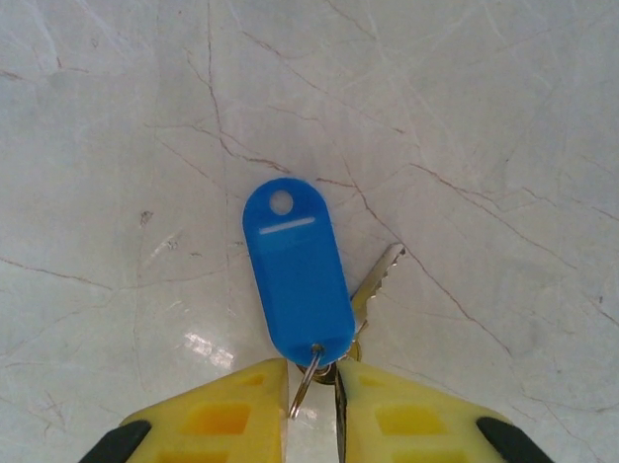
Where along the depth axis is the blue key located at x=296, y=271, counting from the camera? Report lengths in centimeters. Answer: roughly 9.4 centimeters
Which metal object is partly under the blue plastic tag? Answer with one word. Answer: Key
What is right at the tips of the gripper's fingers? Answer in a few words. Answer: A metal key ring
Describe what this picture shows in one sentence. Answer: A yellow gripper reaches toward a key with a blue plastic tag lying on a pale, cracked-looking surface.
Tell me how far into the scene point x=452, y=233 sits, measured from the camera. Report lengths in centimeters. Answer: roughly 9.8 centimeters
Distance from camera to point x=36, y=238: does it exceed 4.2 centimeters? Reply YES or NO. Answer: YES
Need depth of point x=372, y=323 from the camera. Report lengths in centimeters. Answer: roughly 10.1 centimeters
